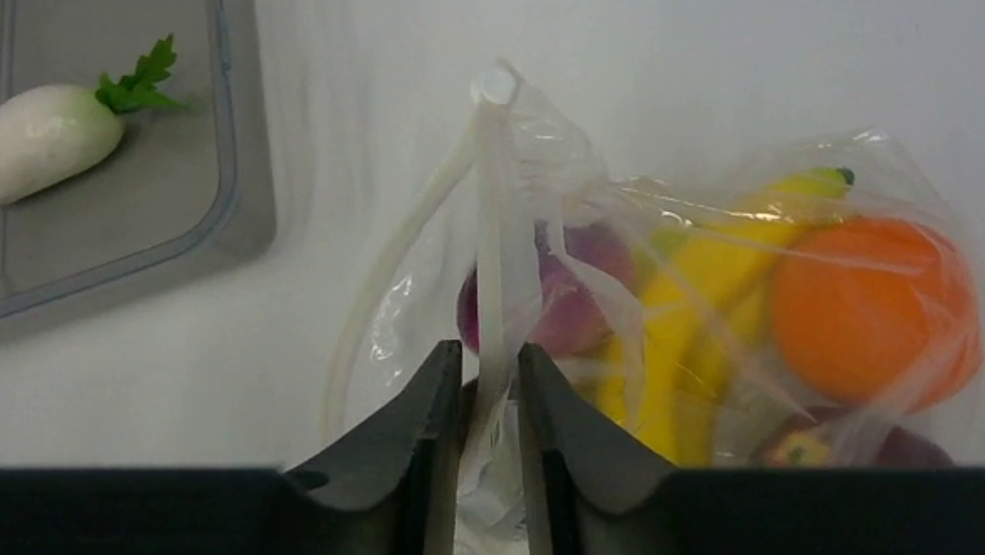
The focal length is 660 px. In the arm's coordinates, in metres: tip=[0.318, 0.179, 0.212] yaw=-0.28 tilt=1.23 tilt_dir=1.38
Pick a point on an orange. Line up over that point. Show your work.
Orange: at (871, 300)
Spot straight below the gripper: (596, 440)
Error right in the picture ~ 0.116 m
Error up in the picture ~ 0.039 m
Picture right, in the arm's axes = (cos(yaw), sin(yaw)) = (cos(-0.28), sin(-0.28)) = (0.961, -0.276)
Picture up, in the arm's axes = (-sin(yaw), cos(yaw)) = (0.276, 0.961)
Move = error right * picture right + error up * picture up = 0.116 * (0.961, -0.276) + 0.039 * (0.276, 0.961) = (0.122, 0.005) m
New position = tip + move = (0.318, 0.179) + (0.122, 0.005) = (0.440, 0.184) m
Length of the move = sqrt(0.122**2 + 0.005**2) = 0.122 m
Lined up before the move (within 0.02 m)? 0.122 >= 0.02, so no
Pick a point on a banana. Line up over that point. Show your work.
Banana: at (711, 281)
Spot straight below the gripper: (596, 440)
Error right in the picture ~ 0.060 m
Error up in the picture ~ 0.057 m
Picture right, in the arm's axes = (cos(yaw), sin(yaw)) = (cos(-0.28), sin(-0.28)) = (0.961, -0.276)
Picture up, in the arm's axes = (-sin(yaw), cos(yaw)) = (0.276, 0.961)
Move = error right * picture right + error up * picture up = 0.060 * (0.961, -0.276) + 0.057 * (0.276, 0.961) = (0.073, 0.038) m
New position = tip + move = (0.318, 0.179) + (0.073, 0.038) = (0.391, 0.217) m
Length of the move = sqrt(0.073**2 + 0.038**2) = 0.082 m
Lined up before the move (within 0.02 m)? 0.082 >= 0.02, so no
